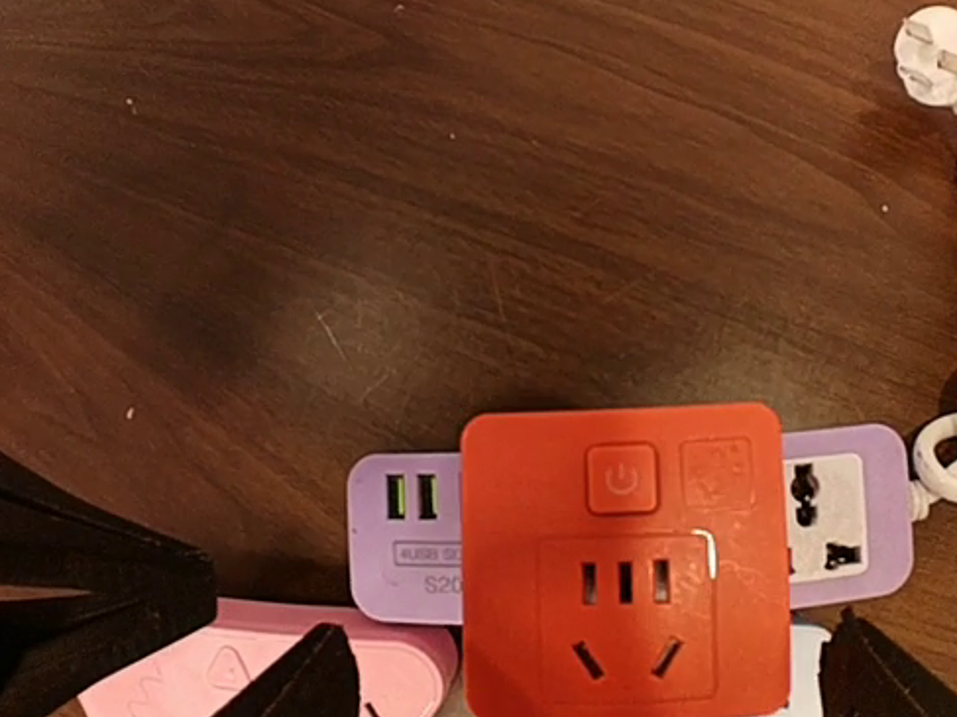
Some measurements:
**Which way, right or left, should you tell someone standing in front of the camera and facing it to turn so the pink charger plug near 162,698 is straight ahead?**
right

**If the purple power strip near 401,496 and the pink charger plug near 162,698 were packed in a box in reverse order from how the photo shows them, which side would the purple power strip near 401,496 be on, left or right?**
left

